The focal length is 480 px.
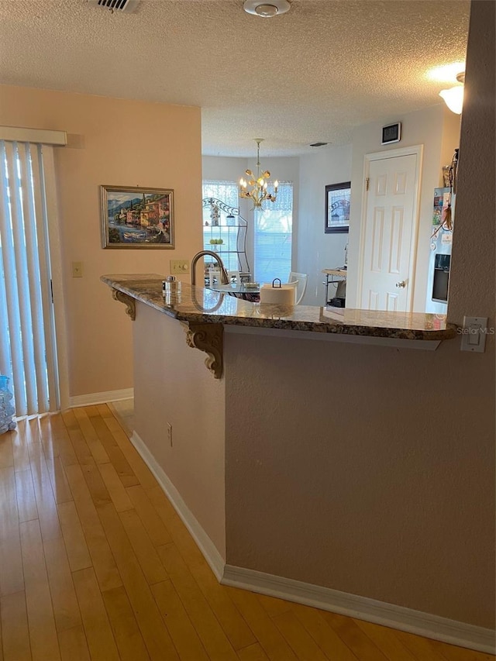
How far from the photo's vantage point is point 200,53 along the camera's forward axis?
103 inches

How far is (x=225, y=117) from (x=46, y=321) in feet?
7.48

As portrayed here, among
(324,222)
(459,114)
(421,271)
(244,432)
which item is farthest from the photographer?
(324,222)

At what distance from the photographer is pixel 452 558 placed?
1.59 m

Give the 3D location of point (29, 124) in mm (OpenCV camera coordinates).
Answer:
(-1498, -1416, 3299)

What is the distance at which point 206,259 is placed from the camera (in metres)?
6.36

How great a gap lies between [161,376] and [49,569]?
3.34 ft

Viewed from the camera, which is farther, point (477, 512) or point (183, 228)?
point (183, 228)

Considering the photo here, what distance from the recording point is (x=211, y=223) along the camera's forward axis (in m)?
6.83

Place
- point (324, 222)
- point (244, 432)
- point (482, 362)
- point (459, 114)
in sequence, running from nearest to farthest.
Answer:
point (482, 362) → point (244, 432) → point (459, 114) → point (324, 222)

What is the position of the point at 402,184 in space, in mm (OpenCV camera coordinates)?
(1323, -1253, 4109)

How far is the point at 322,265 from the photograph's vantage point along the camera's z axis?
6590 mm

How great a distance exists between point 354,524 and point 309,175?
5.74 metres

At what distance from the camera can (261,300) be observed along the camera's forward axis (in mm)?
1909

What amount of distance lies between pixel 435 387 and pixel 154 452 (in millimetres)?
1822

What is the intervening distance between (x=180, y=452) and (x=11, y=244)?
205cm

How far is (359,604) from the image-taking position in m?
1.74

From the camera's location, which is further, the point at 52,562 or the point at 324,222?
the point at 324,222

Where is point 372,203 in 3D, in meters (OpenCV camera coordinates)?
(1.17, -1.20, 4.52)

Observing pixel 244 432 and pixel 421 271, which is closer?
pixel 244 432

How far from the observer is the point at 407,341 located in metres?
1.50

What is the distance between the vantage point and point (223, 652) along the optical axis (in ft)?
5.24

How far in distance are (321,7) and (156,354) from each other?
71.8 inches
